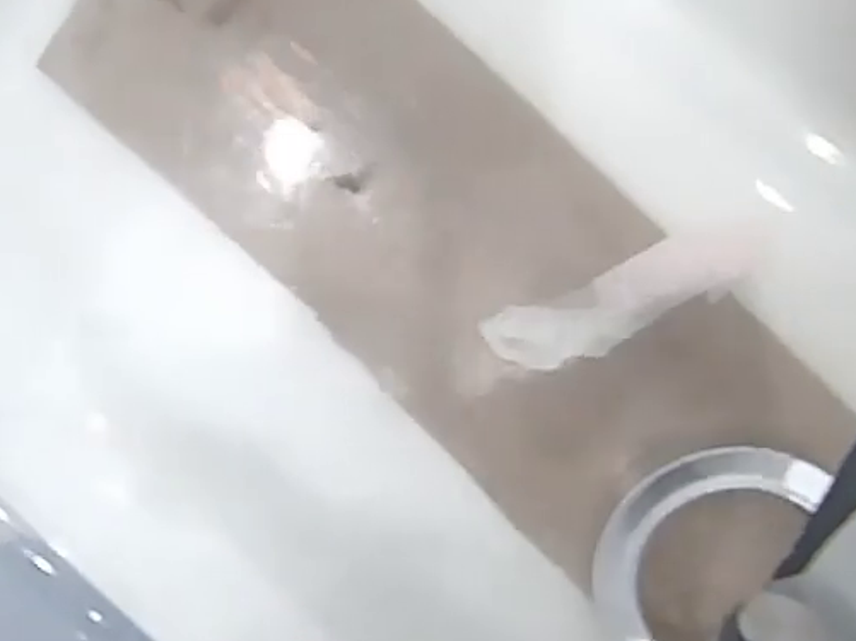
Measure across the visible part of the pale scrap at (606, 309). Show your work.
True span ≈ 5.1 cm
Endpoints: (497, 357), (757, 243)
Span in the image = √((757 − 497)² + (357 − 243)²) = 284 px
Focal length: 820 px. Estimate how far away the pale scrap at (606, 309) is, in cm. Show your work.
Depth = focal length × true span / span in the image = 820 × 5.1 / 284 = 14.7 cm
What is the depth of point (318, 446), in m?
0.171
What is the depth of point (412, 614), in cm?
17.4
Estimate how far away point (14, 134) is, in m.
0.171
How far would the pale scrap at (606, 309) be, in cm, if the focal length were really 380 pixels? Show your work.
Depth = focal length × true span / span in the image = 380 × 5.1 / 284 = 6.8 cm
